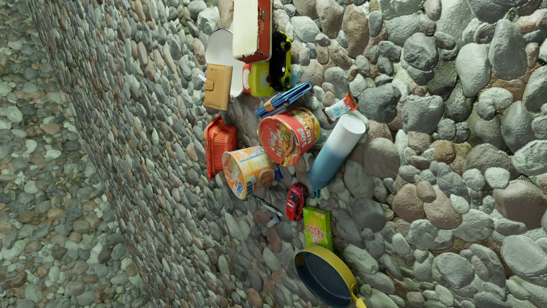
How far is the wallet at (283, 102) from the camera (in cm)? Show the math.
Opposite edges: (261, 118), (306, 81)
Real size across the view ~ 14.9 cm
Apparent size = sqrt((306 - 261)**2 + (118 - 81)**2) = 58 px
Focal length ~ 390 px
Depth = focal length * real size / apparent size = 390 * 14.9 / 58 = 100.2 cm
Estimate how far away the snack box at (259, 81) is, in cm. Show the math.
Opposite edges: (258, 62), (258, 97)
Real size across the view ~ 9.5 cm
Apparent size = 97 - 62 = 35 px
Depth = focal length * real size / apparent size = 390 * 9.5 / 35 = 105.9 cm
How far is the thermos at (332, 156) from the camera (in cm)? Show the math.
Opposite edges: (357, 117), (310, 185)
Real size across the view ~ 20.2 cm
Apparent size = sqrt((357 - 310)**2 + (185 - 117)**2) = 83 px
Depth = focal length * real size / apparent size = 390 * 20.2 / 83 = 94.9 cm
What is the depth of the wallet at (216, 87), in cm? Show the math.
Opposite edges: (219, 64), (215, 108)
Real size across the view ~ 13.2 cm
Apparent size = sqrt((219 - 215)**2 + (108 - 64)**2) = 44 px
Depth = focal length * real size / apparent size = 390 * 13.2 / 44 = 117.0 cm
